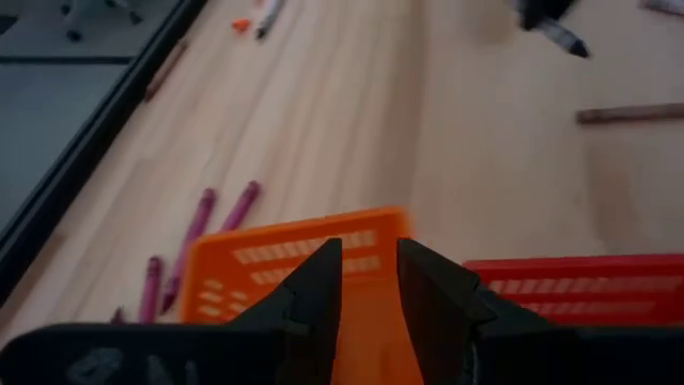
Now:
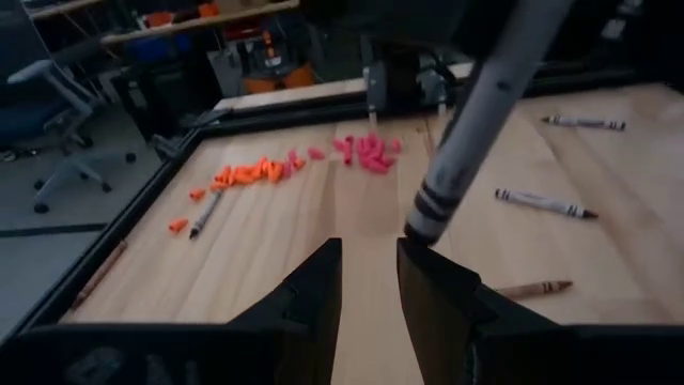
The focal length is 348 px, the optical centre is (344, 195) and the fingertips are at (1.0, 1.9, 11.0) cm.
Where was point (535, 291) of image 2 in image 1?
[681, 112]
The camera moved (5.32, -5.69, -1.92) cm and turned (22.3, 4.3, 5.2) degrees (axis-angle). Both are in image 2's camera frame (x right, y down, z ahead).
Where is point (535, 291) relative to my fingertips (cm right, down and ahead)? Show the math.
Match in image 1: (681, 112)
Lens distortion: small
Without the rotation = (681, 112) rotated by (-22.3, -4.3, -5.2) degrees = (623, 224)
Disparity in x = 623 - 535 = 88 px
Pixels from centre = 623 - 344 = 279 px
Depth = (focal length * move right - pixels from centre * move ahead) / disparity = (348 * 5.32 - 279 * (-1.92)) / 88 = (1851.36 - (-535.68)) / 88 = 2387.04 / 88 = 27.1 cm
Right of the camera ~ 15.1 cm
Down from the camera ~ 7.6 cm
Offset = (right, down, depth) - fingertips = (15.1, 7.6, 27.1) - (1.0, 1.9, 11.0) = (14.1, 5.7, 16.1) cm
Between the fingers? no
